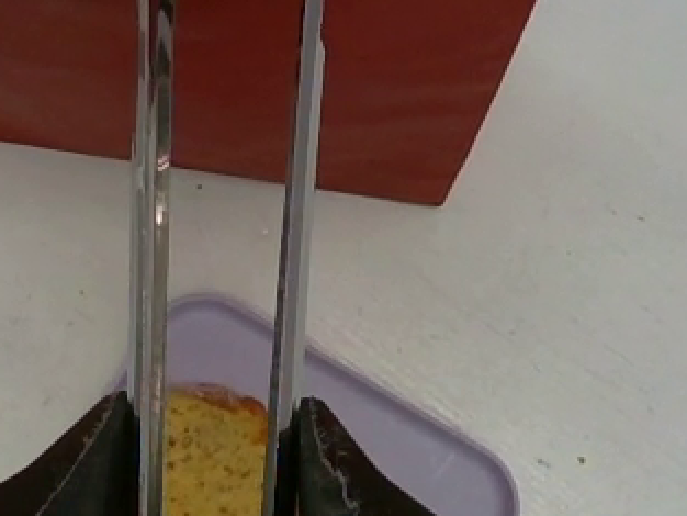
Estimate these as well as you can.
> Camera-to-surface at <455, 376> range? In centimeters, please. A rough figure will do. Answer in a sentence.
The surface at <455, 376> has a depth from the camera of 47 centimeters.
> Give me the range from the camera to the surface at <352, 363>. In centimeters, please. A rough figure will do. Answer in a sentence.
The surface at <352, 363> appears at a camera distance of 47 centimeters.
> how far away is the surface at <470, 468> from the surface at <352, 363>
In centimeters, please. A rough figure will do. Answer in a sentence.
Measured in 3D, the distance from the surface at <352, 363> to the surface at <470, 468> is 8 centimeters.
> how far behind the surface at <95, 69>, depth-wise, is the surface at <262, 319>? In centimeters, please. A rough figure will do. Answer in a sentence.
In this image, the surface at <262, 319> is behind the surface at <95, 69> by roughly 12 centimeters.
